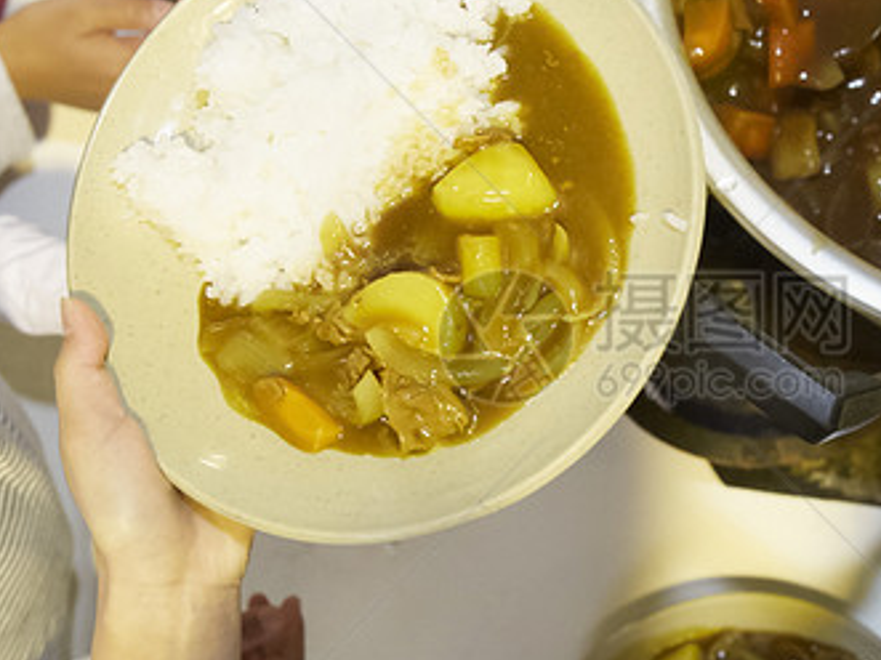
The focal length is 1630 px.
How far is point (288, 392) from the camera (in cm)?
59.3
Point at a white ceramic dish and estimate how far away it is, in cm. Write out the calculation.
Position in the image: (171, 275)
Edge pixels: (161, 456), (650, 25)
Apparent span = sqrt((650 - 161)^2 + (456 - 25)^2) = 652 px
Physical span ≈ 23.8 cm
Distance from the camera = focal length * physical span / apparent span = 1630 * 23.8 / 652 = 59.5 cm
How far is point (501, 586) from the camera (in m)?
0.812
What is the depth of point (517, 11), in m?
0.613
